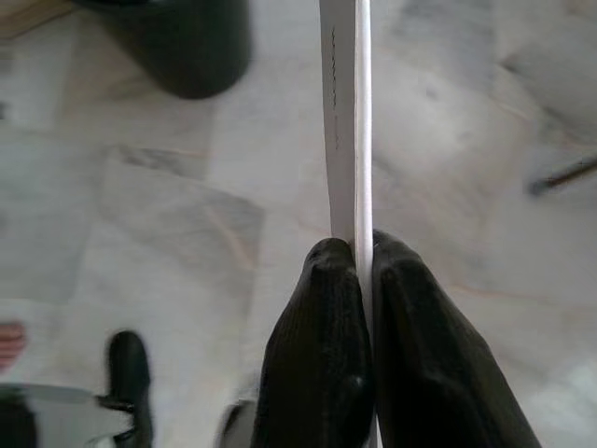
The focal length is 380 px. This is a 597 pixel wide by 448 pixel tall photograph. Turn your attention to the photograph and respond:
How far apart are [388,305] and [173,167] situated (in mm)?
771

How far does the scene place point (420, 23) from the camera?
0.805m

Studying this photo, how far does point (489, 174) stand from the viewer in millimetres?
772

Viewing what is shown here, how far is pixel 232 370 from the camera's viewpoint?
2.201 feet

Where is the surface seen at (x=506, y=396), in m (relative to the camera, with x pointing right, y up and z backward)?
(0.032, -0.026, -0.057)

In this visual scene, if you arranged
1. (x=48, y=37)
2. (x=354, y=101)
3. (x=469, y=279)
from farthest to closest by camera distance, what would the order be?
(x=48, y=37)
(x=469, y=279)
(x=354, y=101)

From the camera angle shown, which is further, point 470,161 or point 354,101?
point 470,161

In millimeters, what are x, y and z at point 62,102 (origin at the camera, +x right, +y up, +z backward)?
(-514, 268, -831)

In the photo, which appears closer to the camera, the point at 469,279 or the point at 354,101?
the point at 354,101

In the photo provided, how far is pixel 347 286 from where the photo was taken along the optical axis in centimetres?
6.7

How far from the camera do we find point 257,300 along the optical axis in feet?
2.269

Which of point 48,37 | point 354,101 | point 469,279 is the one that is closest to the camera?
point 354,101

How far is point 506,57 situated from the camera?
0.810 meters

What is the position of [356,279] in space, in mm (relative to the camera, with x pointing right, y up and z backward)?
(11, -10, -70)

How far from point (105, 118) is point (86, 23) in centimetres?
23.3

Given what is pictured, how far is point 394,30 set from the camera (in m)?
0.800

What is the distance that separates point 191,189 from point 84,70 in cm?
38.8

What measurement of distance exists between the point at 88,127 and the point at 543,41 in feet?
3.317

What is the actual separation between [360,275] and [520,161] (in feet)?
2.812

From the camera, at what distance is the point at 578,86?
2.666ft

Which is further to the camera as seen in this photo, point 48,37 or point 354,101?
point 48,37

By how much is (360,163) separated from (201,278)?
0.664 meters

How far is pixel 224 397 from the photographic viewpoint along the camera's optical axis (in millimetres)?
663
